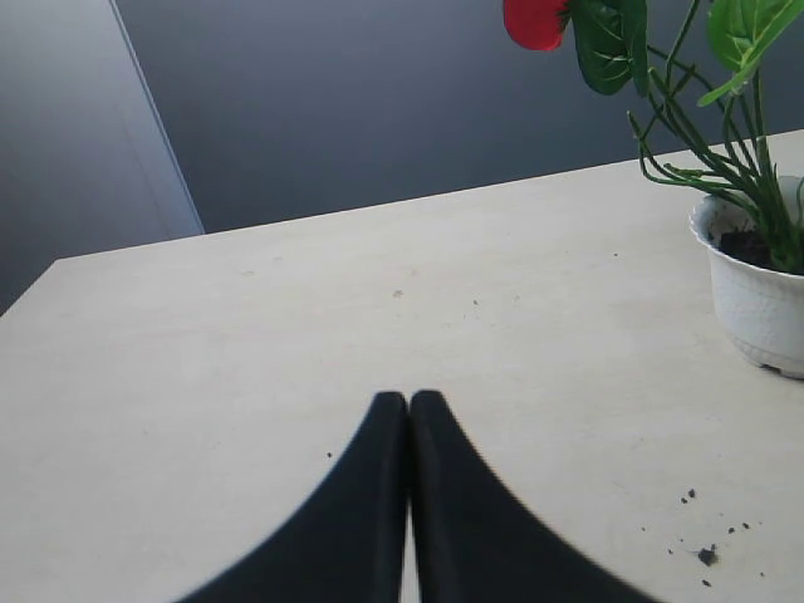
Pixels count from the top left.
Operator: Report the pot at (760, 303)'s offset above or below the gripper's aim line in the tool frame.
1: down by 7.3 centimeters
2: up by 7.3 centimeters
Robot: 1
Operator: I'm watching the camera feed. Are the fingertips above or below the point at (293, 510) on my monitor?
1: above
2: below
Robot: 1
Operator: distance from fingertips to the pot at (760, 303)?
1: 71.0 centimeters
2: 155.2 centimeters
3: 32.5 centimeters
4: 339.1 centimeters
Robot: 3
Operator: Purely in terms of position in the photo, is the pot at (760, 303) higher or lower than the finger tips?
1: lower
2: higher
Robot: 2
